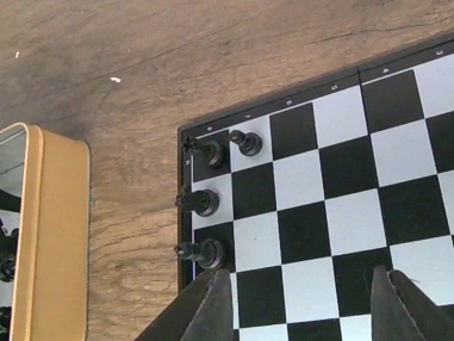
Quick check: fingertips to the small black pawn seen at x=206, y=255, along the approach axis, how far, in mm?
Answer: 148 mm
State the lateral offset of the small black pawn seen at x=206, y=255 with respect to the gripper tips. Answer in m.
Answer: 0.055 m to the left
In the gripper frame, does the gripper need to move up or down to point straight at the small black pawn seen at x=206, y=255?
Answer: down
